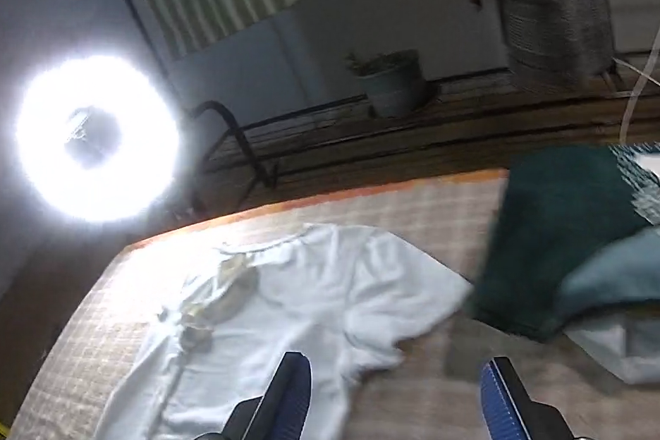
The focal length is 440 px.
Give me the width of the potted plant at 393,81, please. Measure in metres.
Looks like 0.135 metres.
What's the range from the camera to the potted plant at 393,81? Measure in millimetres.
The camera is 870 millimetres from the potted plant at 393,81.
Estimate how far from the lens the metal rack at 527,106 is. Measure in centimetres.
Somewhere near 80.7 centimetres.
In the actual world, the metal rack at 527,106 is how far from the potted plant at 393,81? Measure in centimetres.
That's roughly 28.3 centimetres.
